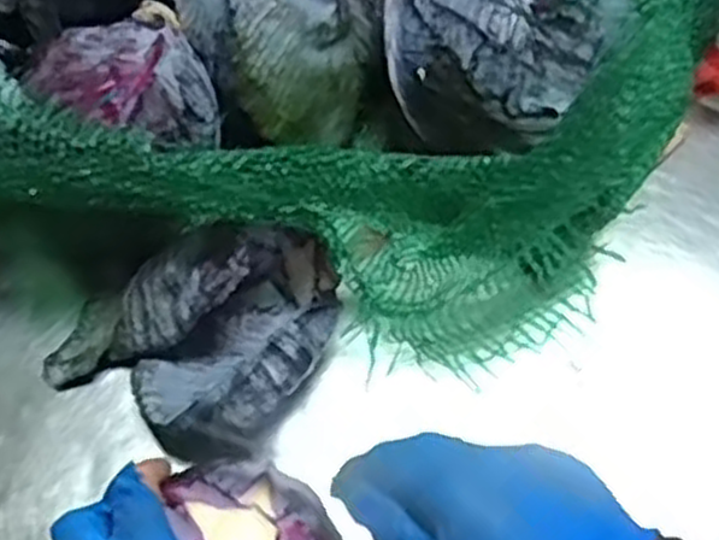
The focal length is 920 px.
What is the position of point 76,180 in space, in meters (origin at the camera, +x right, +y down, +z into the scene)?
(-0.140, -0.044, 0.452)

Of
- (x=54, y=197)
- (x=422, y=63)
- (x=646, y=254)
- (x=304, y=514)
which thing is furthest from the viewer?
(x=646, y=254)

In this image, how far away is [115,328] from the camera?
0.512 metres

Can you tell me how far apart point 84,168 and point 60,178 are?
0.015 metres

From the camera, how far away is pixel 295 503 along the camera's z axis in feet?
1.315

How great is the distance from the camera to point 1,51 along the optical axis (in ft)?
1.649

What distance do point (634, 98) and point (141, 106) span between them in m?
0.250

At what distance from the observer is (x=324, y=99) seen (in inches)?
21.86

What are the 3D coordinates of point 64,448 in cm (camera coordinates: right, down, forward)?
(-16.6, 10.0, 50.3)

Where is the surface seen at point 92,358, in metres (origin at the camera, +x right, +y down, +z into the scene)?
(-0.153, 0.050, 0.515)

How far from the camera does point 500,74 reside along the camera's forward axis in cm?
49.3

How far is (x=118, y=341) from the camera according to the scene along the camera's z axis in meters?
0.512

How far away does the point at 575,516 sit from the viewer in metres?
0.357

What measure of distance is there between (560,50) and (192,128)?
7.92 inches

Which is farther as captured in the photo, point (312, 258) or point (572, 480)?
point (312, 258)

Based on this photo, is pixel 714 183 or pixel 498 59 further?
pixel 714 183

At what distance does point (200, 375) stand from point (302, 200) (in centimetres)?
12.0

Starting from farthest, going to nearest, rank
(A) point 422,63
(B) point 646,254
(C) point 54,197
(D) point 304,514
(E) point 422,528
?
1. (B) point 646,254
2. (A) point 422,63
3. (C) point 54,197
4. (D) point 304,514
5. (E) point 422,528

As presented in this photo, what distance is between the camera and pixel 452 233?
1.591ft

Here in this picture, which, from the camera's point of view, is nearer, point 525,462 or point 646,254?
point 525,462

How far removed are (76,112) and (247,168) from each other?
93mm

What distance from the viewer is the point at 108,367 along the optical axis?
20.56 inches

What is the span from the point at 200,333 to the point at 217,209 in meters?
0.095
